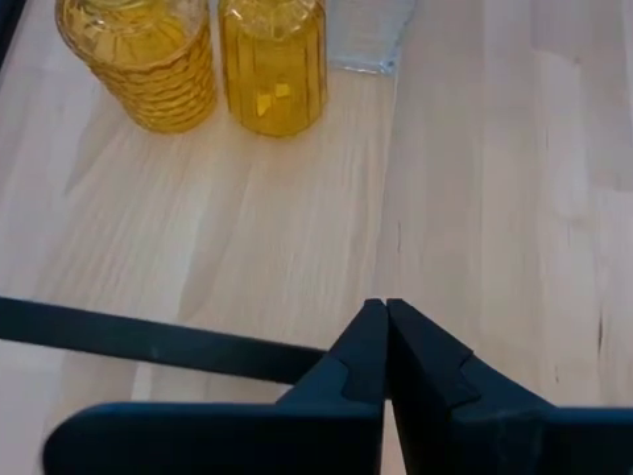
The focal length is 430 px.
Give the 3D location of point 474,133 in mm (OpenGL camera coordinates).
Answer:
(135, 89, -358)

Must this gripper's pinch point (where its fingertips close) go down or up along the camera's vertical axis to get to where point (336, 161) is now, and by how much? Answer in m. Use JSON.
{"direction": "up", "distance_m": 0.071}

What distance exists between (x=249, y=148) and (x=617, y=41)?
0.384 metres

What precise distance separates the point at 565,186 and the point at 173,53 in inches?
12.50

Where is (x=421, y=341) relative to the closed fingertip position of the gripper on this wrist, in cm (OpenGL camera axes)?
(0.3, 0.1, 3.0)

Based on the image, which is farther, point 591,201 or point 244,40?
point 591,201

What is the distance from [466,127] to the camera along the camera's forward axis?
0.359 meters

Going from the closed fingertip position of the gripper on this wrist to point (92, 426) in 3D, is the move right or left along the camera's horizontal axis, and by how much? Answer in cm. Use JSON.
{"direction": "left", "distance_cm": 3.5}

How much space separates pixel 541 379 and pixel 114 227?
12.24 inches

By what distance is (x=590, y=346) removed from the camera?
1.031 ft

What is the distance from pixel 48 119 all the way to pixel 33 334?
0.156m

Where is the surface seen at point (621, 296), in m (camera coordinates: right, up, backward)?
(0.247, -0.048, -0.328)

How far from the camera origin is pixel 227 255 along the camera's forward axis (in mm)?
263

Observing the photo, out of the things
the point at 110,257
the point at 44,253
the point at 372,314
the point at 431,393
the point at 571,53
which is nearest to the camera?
the point at 431,393

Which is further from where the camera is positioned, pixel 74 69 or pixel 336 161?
pixel 74 69

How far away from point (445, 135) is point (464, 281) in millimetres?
125

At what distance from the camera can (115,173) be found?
0.272m

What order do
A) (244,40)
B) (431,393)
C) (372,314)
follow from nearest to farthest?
1. (431,393)
2. (372,314)
3. (244,40)

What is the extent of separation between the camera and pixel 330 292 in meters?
0.262

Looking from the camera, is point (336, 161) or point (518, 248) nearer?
point (336, 161)

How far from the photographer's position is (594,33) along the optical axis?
401mm

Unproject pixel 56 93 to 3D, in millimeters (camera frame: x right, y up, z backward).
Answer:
(-194, 108, -330)

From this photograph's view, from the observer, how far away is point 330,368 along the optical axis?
6.8 cm

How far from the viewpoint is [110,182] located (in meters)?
0.270

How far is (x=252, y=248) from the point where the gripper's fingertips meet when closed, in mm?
167

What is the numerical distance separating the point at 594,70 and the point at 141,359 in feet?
1.489

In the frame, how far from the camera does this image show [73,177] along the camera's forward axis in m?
0.271
